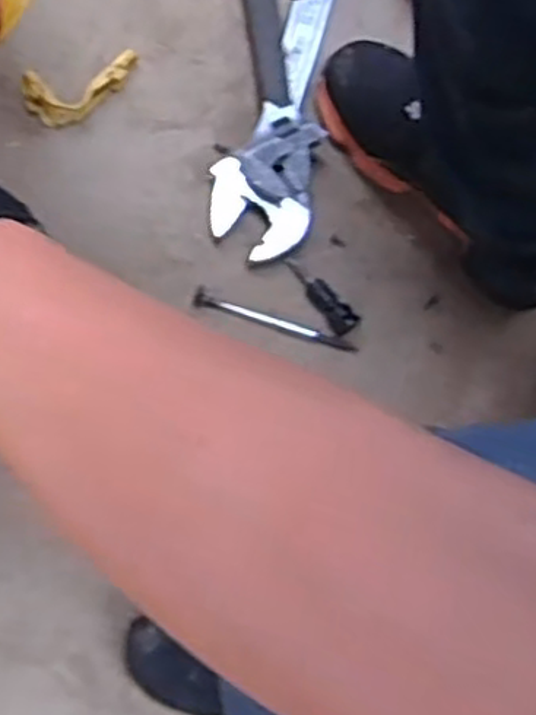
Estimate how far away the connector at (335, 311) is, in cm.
75.4
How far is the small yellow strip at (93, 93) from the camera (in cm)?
80.0
